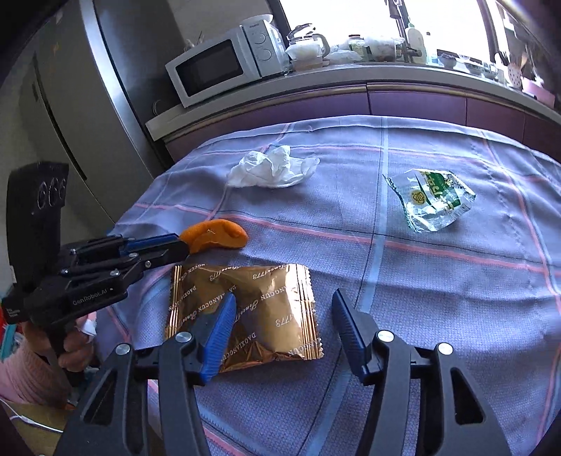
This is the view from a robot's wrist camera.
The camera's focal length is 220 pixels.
* **the spot at (147, 354) vs the gold wrapper near (259, 301) farther:** the gold wrapper near (259, 301)
* **camera depth of the cloth near (438, 298):** 10 centimetres
* **camera depth of the tissue near (274, 168):** 21 centimetres
* **depth reading for the peel near (217, 239):** 17 centimetres
